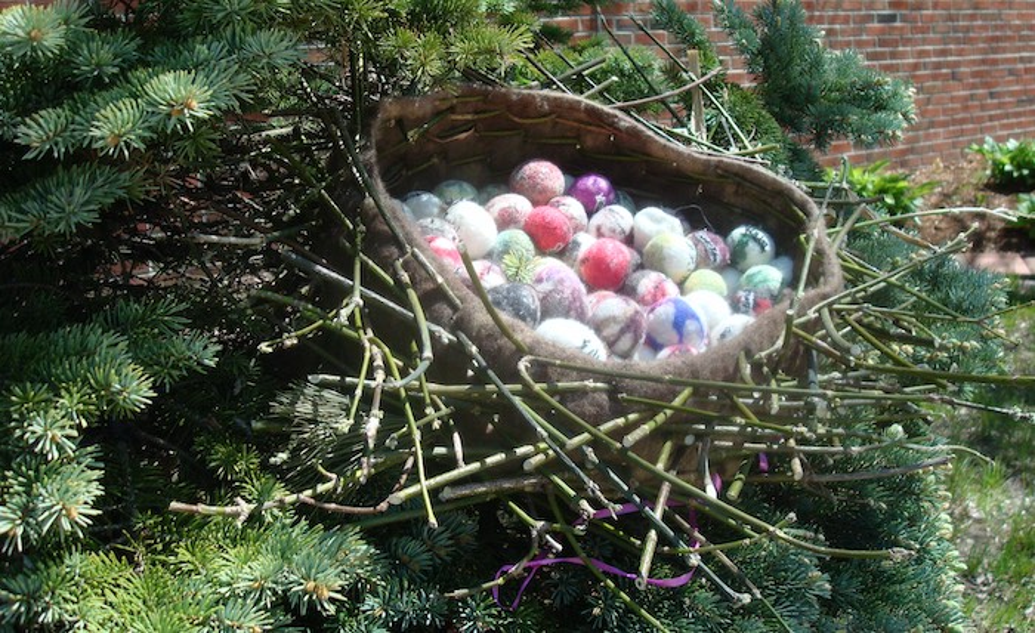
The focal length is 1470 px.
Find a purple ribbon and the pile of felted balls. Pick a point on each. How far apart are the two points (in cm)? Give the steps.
Purple ribbon: at (593, 562), depth ≈ 124.0 cm
Pile of felted balls: at (599, 262), depth ≈ 149.8 cm
Offset in the image plane ≈ 26.4 cm
Depth offset = 149.8 − 124.0 = 25.8 cm
Total distance = √(offset in the image plane² + depth offset²) = √(26.4² + 25.8²) = 36.9 cm
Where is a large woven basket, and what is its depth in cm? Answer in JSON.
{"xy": [630, 166], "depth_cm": 160.6}
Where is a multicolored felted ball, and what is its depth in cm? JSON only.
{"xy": [572, 336], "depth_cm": 133.3}
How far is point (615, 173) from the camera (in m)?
1.626
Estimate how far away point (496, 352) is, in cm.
123.0
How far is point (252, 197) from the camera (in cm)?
148.8
